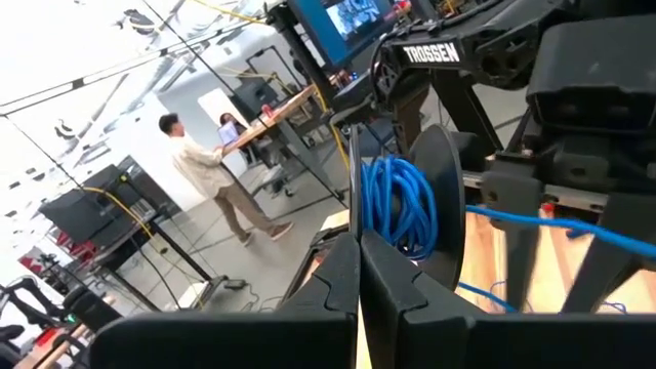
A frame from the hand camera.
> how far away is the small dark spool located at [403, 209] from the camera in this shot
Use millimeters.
126 millimeters or so.
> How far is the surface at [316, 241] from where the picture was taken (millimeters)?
990 millimeters or so.
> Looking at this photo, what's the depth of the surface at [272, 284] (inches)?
Estimated at 105.9 inches.
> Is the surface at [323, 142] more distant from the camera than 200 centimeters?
Yes
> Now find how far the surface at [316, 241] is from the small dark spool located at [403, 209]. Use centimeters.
Close to 88.0 centimeters.
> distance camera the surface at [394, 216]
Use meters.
Estimated at 0.126 meters.
